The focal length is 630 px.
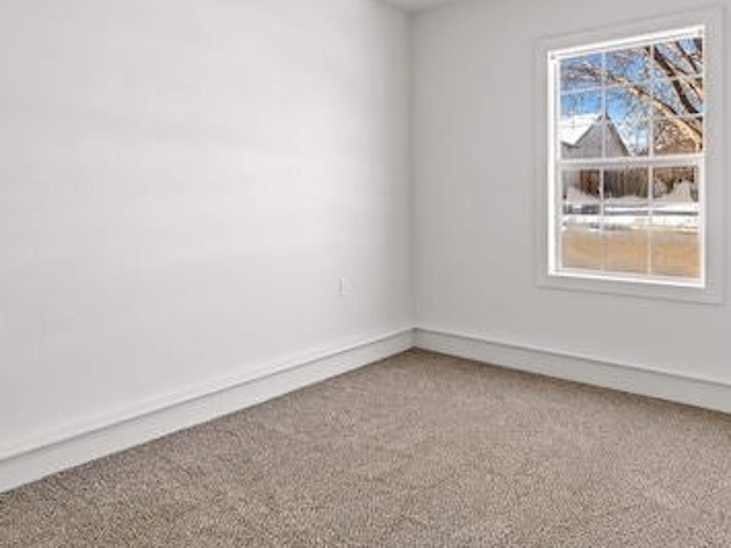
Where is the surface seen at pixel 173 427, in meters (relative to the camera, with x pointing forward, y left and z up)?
(3.11, 0.94, -0.74)

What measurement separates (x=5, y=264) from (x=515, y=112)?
3.12 m

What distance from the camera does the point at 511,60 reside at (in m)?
4.07

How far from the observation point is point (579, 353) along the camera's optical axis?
4.02m

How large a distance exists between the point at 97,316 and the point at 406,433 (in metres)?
1.54

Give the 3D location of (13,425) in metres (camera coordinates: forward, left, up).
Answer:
(2.48, 1.40, -0.59)

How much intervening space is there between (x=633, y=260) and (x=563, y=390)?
0.87 m

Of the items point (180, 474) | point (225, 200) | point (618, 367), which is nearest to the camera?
point (180, 474)

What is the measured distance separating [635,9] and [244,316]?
9.18 feet

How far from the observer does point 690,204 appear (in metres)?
3.61

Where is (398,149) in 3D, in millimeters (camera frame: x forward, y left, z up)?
(4522, -231, 916)

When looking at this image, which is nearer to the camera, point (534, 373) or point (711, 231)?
point (711, 231)

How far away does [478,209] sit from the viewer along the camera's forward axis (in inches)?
171

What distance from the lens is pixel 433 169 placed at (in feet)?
14.9

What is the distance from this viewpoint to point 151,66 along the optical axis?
2.83 metres

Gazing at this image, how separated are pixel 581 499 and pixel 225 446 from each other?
152 centimetres

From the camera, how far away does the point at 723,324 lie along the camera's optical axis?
3.50m

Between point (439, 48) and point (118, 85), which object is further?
point (439, 48)

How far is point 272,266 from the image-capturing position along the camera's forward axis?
3.60 metres

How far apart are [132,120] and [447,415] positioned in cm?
216

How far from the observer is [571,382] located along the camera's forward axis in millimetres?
4013

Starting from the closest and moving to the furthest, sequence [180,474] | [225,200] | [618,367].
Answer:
[180,474], [225,200], [618,367]

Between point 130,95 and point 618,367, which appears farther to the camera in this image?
point 618,367
